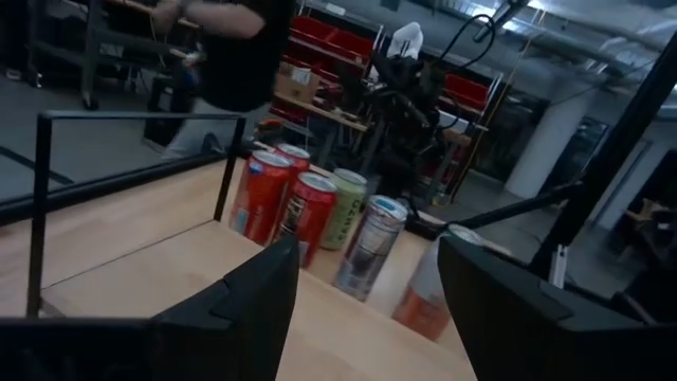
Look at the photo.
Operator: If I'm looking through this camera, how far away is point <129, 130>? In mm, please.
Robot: 2878
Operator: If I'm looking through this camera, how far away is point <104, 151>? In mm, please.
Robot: 2389
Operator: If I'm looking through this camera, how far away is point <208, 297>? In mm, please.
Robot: 65
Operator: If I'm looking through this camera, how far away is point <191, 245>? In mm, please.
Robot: 368
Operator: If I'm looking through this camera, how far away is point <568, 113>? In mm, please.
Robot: 4304
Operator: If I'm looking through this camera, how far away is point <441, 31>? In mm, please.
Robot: 4288
